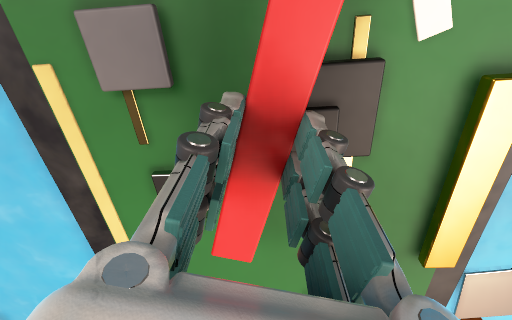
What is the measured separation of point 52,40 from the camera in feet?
0.583

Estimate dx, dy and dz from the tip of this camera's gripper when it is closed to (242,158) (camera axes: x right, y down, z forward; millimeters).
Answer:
(-13, 2, 14)

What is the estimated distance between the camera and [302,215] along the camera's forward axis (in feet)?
0.391

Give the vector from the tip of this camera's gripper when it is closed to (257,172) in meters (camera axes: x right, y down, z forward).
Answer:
(-0.004, 0.011, 0.019)

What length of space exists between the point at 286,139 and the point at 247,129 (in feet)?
0.076

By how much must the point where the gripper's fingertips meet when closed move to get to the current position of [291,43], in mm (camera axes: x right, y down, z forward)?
(12, -53, -20)

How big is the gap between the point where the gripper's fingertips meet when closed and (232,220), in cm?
6.5

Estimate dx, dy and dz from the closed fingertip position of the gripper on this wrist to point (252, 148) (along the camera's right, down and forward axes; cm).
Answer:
(-0.7, -0.4, 1.1)

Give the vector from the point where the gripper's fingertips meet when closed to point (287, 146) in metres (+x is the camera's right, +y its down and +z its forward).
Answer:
(0.014, -0.005, 0.009)

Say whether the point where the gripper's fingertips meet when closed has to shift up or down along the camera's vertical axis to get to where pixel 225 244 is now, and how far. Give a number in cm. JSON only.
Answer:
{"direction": "down", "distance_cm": 6.7}

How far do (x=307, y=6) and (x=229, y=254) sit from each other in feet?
0.565

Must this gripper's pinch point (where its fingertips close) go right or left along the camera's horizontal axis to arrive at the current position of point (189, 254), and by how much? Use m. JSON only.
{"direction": "left", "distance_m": 0.029}

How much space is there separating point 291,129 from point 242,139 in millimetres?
29

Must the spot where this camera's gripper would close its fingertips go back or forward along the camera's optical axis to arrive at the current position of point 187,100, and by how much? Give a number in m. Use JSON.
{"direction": "forward", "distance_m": 0.046}

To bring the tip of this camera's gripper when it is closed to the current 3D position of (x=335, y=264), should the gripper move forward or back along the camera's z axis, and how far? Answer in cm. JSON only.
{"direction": "back", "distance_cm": 4.9}

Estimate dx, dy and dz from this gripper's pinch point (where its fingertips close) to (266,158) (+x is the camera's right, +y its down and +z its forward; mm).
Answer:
(2, 2, 14)

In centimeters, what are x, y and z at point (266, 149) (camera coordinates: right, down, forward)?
(0.6, -0.6, 15.9)

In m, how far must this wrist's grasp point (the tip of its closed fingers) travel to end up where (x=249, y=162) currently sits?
0.018

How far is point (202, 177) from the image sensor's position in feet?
0.270

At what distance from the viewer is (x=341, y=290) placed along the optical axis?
91mm
